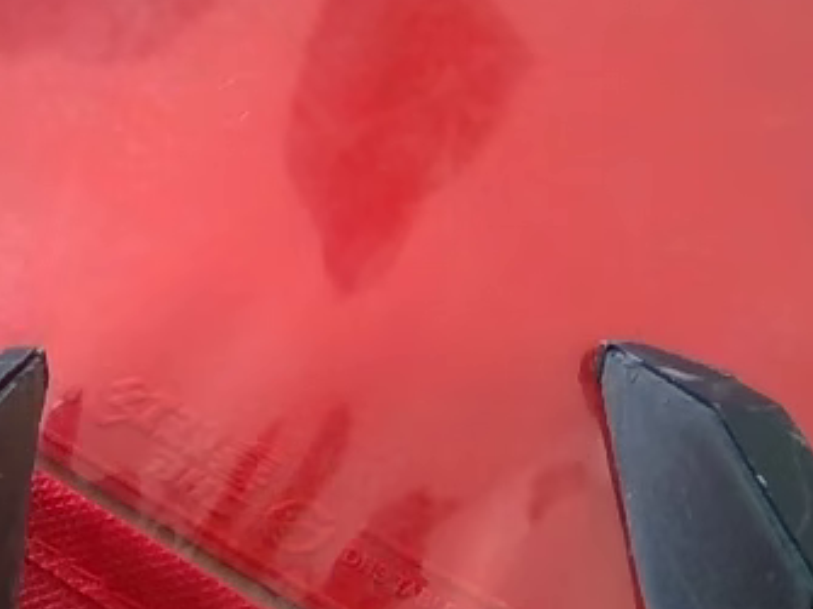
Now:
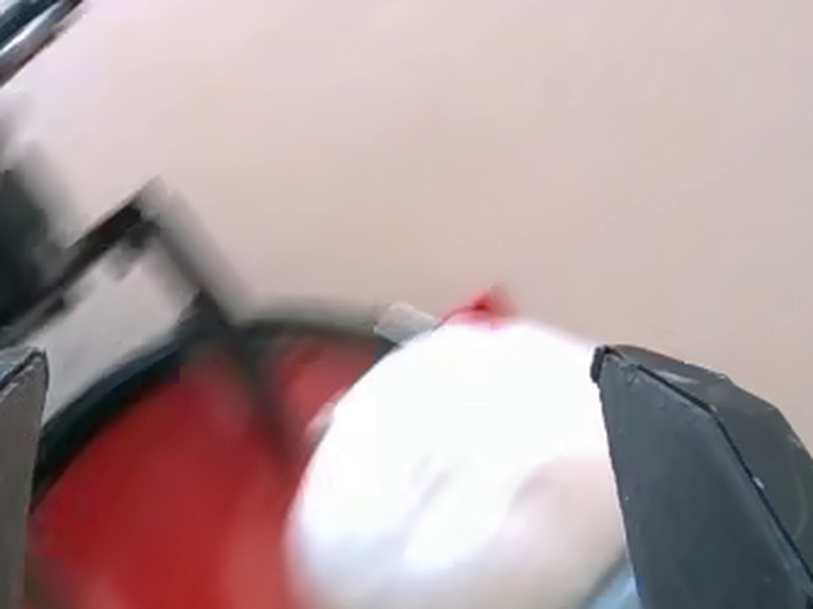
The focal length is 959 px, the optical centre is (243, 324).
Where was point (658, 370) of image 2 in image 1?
on the gripper
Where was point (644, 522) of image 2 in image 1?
on the gripper
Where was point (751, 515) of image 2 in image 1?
on the gripper
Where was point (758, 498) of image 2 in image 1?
on the gripper
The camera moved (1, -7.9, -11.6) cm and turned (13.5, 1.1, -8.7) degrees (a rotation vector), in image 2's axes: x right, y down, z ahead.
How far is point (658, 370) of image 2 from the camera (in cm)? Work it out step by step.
In image 1: it moves with the camera, so can't triangulate
Estimated depth ≈ 10.8 cm
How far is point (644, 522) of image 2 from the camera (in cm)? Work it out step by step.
In image 1: it moves with the camera, so can't triangulate
Estimated depth ≈ 10.7 cm
